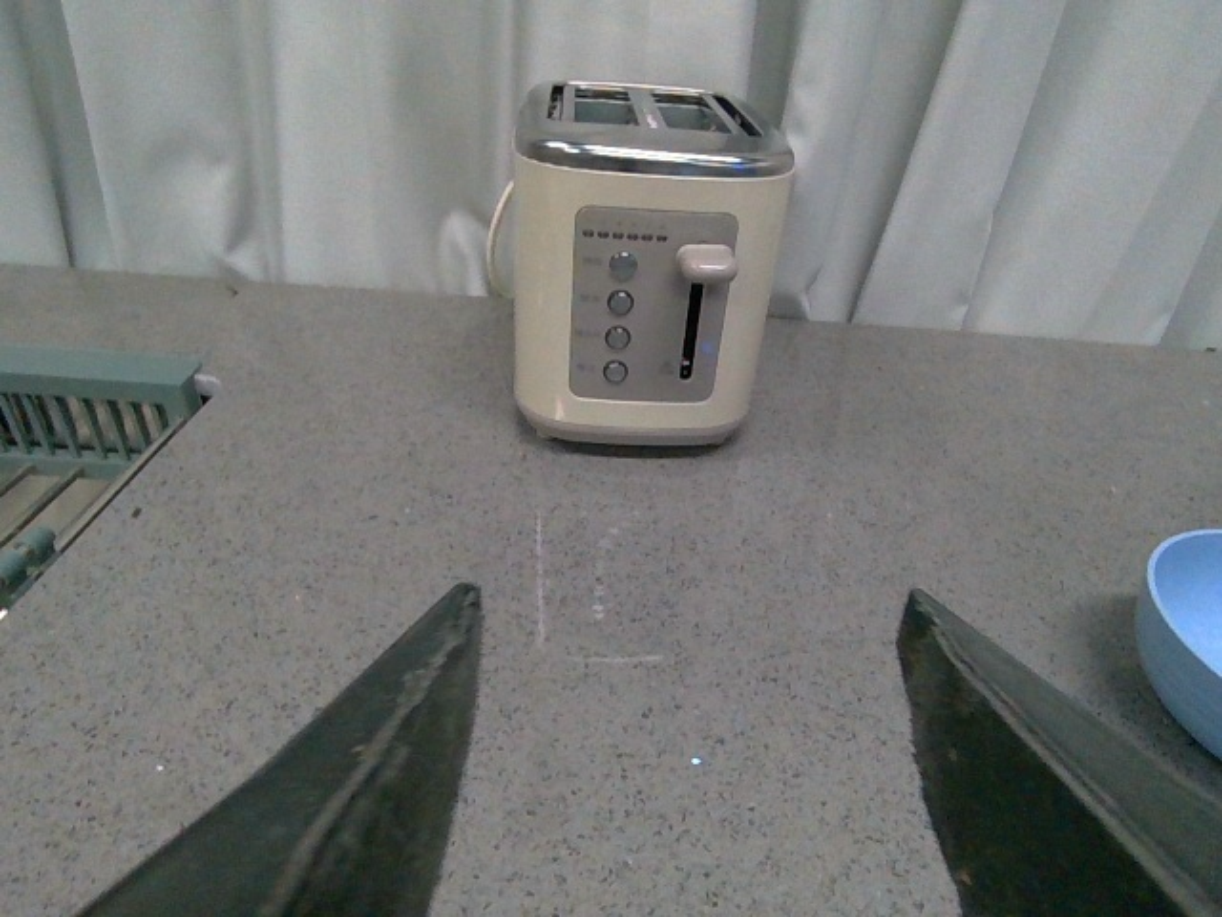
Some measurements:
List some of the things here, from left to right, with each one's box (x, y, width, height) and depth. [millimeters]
- white curtain: [0, 0, 1222, 348], 621 mm
- green dish rack: [0, 346, 202, 262], 574 mm
- cream toaster: [514, 82, 278, 363], 397 mm
- blue bowl: [1136, 529, 86, 229], 366 mm

